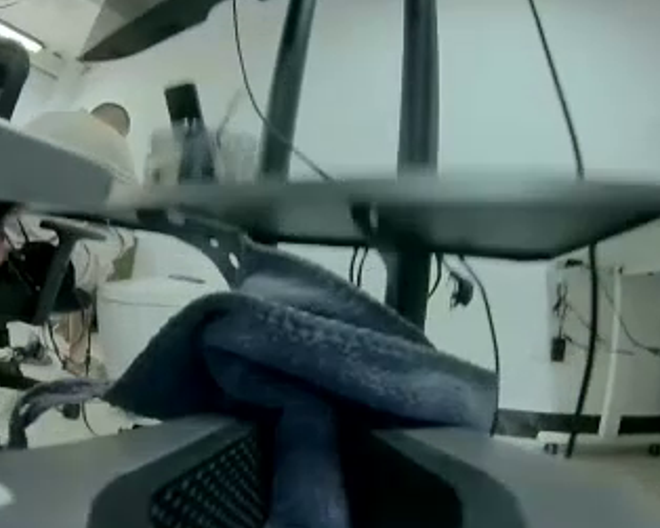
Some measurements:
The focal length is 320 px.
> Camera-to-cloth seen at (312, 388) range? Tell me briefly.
The depth is 9.1 cm.
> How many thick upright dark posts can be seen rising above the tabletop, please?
Two
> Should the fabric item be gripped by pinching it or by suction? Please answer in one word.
Pinching
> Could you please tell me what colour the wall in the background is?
White or off-white
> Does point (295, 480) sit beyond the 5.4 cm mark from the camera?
yes
